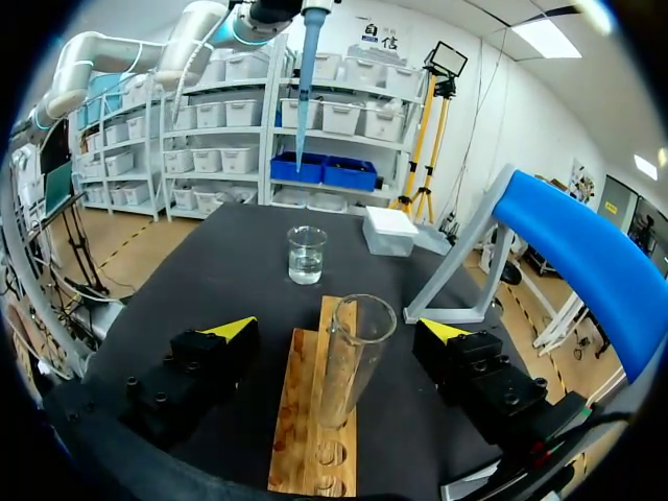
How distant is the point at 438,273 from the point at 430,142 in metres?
2.162

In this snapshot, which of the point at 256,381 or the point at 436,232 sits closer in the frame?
the point at 256,381

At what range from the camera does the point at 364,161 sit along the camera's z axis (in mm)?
2113

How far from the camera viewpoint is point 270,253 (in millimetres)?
440

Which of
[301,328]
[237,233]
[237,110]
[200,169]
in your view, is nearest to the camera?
[301,328]

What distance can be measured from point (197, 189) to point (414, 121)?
221.2 centimetres

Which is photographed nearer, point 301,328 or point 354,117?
point 301,328

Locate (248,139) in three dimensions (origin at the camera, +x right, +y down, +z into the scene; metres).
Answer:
(-0.932, -1.084, 1.973)

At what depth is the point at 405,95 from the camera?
1.346 meters

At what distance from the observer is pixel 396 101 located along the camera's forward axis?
125.0 cm

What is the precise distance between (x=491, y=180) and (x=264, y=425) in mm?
2982

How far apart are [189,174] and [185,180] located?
0.493 m

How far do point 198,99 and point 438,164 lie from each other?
2.754 m

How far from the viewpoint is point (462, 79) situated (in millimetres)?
1603

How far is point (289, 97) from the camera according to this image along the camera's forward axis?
5.661ft

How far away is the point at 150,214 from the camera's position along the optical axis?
184.1 cm

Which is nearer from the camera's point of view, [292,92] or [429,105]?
[429,105]

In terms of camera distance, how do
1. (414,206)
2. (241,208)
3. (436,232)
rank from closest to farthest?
(436,232)
(241,208)
(414,206)

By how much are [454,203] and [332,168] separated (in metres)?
1.623

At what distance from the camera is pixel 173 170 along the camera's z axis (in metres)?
1.621

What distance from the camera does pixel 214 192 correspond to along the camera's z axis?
189.5 centimetres

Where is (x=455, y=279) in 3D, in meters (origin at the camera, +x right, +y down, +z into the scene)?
(0.263, 0.080, 0.442)

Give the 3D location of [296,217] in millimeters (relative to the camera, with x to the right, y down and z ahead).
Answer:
(-116, -73, 604)
